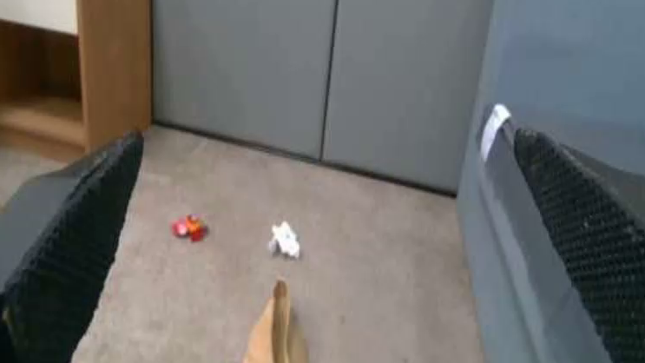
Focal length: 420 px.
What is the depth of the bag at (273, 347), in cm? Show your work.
Actual size ~ 9.6 cm
Edges: (247, 347), (306, 347)
Apparent size = 306 - 247 = 59 px
Depth = focal length * actual size / apparent size = 420 * 9.6 / 59 = 68.3 cm
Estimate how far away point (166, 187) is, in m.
1.062
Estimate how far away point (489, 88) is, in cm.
95.7
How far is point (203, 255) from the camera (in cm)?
86.8
